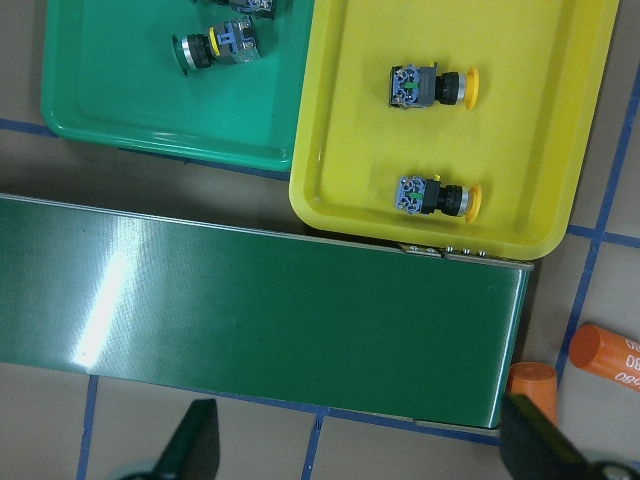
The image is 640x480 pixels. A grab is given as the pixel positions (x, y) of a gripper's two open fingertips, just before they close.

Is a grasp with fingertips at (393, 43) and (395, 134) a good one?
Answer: Yes

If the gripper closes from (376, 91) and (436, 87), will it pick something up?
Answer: No

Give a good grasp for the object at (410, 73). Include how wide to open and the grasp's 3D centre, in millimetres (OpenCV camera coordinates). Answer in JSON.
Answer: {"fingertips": [[427, 120], [430, 55]], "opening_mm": 59, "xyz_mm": [98, -141, 437]}

